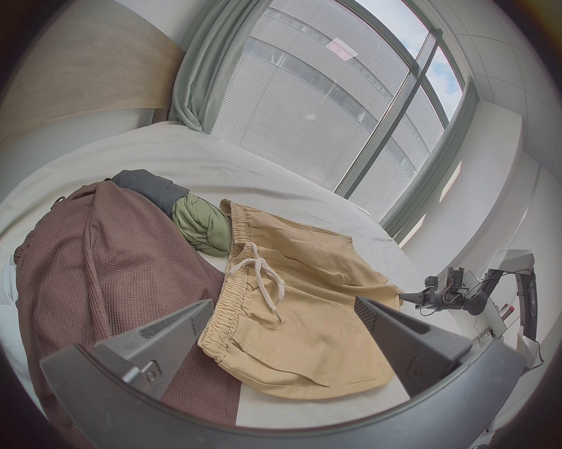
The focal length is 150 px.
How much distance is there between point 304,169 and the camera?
1.305m

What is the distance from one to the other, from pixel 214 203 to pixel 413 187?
199.7cm

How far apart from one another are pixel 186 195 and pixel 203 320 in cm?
24.7

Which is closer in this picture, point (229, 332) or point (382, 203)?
point (229, 332)

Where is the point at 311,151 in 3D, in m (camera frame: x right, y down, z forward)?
(0.263, -0.627, 1.222)

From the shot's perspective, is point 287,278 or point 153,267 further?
point 287,278

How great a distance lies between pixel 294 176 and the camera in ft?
3.385

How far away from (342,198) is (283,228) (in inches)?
47.43

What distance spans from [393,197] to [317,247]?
1.818 m

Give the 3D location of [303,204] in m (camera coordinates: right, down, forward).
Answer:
(0.096, -0.083, 0.627)

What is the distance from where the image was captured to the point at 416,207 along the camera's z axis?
148.4 cm

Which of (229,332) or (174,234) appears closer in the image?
(229,332)

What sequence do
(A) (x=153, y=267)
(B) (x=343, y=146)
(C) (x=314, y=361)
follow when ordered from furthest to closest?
1. (B) (x=343, y=146)
2. (C) (x=314, y=361)
3. (A) (x=153, y=267)

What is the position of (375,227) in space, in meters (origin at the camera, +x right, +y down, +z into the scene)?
(0.744, 0.025, 1.077)

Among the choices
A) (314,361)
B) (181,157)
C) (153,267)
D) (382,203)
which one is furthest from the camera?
(382,203)

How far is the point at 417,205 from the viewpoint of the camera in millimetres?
1458

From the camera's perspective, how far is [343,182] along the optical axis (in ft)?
4.719

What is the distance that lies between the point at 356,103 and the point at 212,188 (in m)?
1.413

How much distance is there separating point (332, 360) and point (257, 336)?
0.126 m

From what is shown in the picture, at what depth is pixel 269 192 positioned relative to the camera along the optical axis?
529 millimetres

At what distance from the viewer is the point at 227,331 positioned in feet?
0.453

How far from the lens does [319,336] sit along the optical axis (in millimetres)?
201

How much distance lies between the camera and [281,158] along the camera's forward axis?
120.9 centimetres
